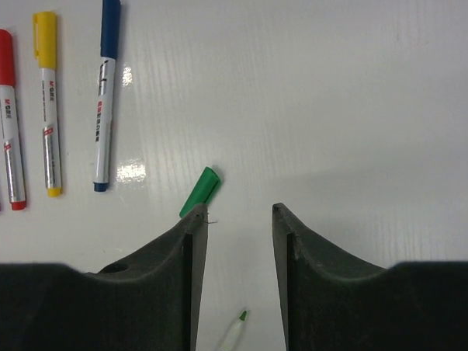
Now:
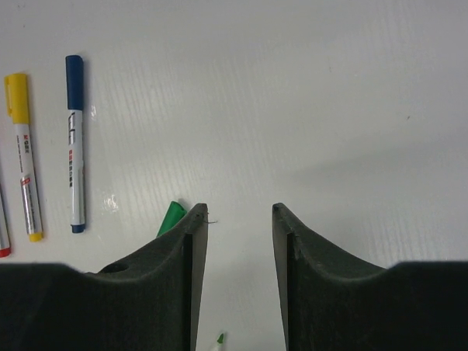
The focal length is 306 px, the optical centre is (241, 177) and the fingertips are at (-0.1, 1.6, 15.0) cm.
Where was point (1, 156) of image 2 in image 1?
[22, 102]
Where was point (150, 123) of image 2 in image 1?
[189, 80]
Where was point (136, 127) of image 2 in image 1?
[173, 83]
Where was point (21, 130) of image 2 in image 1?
[47, 76]
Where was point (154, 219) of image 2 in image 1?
[184, 185]
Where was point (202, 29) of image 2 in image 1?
out of view
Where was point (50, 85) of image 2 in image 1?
[82, 28]
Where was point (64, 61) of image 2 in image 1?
[101, 2]
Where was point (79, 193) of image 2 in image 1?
[105, 149]
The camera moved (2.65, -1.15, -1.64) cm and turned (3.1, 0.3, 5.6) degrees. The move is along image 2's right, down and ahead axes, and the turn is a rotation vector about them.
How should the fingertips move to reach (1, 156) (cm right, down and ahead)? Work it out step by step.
In image 1: (22, 102)
Lens distortion: small, but there's too little parallax to triangulate reliably
Estimated depth ≈ 26.4 cm
Right of the camera ≈ -21.1 cm
Down from the camera ≈ -1.8 cm
From the fingertips = (right, down, depth) - fingertips = (-21.1, -1.8, 26.4) - (-0.1, 1.6, 15.0) = (-21.0, -3.4, 11.4) cm
Would the fingertips close on that exact spot? no
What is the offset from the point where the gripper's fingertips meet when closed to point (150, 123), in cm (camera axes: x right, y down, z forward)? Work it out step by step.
In image 1: (189, 80)
Lens distortion: small
Without the rotation = (189, 80) rotated by (-3.1, -0.3, -5.6) degrees = (180, 103)
Parallax in x = 180 - 150 = 30 px
Pixels from centre = 180 - 241 = -61 px
Depth = (focal length · move right - pixels from centre · move ahead) / parallax = (306 · 2.65 - (-61) · (-1.64)) / 30 = (810.9 - 100.04) / 30 = 710.86 / 30 = 23.7 cm
Right of the camera = (x - centre x) · depth / focal length = (150 - 241) · 23.7 / 306 = -7.0 cm
Down from the camera = (y - centre y) · depth / focal length = (123 - 177) · 23.7 / 306 = -4.2 cm
From the fingertips = (right, down, depth) - fingertips = (-7.0, -4.2, 23.7) - (-0.1, 1.6, 15.0) = (-6.9, -5.8, 8.7) cm
Would the fingertips close on that exact spot? no
